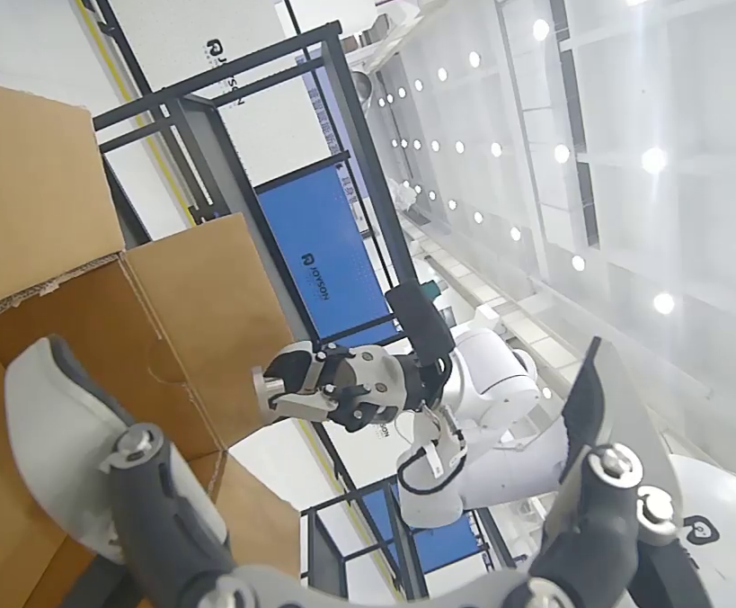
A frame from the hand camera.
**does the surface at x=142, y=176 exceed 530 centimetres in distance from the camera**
no

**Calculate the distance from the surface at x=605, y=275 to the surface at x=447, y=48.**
Roughly 431.7 centimetres in a straight line.

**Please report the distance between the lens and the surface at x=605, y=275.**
Depth: 584.8 centimetres.

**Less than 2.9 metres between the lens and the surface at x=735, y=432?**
no

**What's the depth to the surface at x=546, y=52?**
527.5 centimetres.

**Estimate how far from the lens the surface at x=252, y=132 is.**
It's about 276.1 centimetres away.

